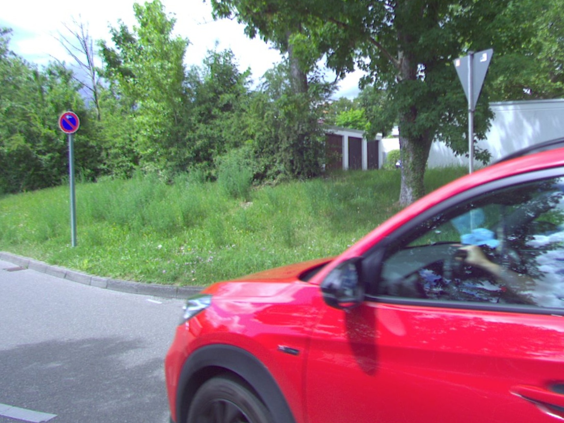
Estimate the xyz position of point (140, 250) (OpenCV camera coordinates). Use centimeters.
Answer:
(-264, 70, 955)

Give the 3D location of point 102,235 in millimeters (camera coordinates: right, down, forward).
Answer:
(-3751, 477, 10789)

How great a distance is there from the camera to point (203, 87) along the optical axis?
17.2 m

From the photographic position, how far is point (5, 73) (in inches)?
908

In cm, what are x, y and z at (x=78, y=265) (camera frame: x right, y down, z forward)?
(-355, 91, 910)

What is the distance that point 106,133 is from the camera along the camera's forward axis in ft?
78.0

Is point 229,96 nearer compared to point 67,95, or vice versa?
point 229,96

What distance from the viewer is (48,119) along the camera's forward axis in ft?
76.2

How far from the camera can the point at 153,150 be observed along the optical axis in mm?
18605

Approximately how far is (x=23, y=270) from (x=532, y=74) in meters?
10.5

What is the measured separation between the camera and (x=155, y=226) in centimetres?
1068

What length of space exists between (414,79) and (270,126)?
5.77 m

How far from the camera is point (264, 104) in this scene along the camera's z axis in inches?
567

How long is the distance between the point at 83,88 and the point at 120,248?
59.9ft

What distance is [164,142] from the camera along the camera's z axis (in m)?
17.4

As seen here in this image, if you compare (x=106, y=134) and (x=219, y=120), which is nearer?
(x=219, y=120)

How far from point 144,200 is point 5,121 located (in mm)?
14601

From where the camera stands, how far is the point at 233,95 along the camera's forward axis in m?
17.6

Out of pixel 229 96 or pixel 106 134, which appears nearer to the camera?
pixel 229 96

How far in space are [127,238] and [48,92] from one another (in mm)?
18041

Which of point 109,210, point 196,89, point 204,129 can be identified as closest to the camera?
point 109,210

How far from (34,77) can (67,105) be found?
2.93 m

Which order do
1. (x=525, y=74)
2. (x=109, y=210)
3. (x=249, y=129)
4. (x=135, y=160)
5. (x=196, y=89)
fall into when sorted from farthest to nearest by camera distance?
(x=135, y=160) → (x=196, y=89) → (x=249, y=129) → (x=109, y=210) → (x=525, y=74)
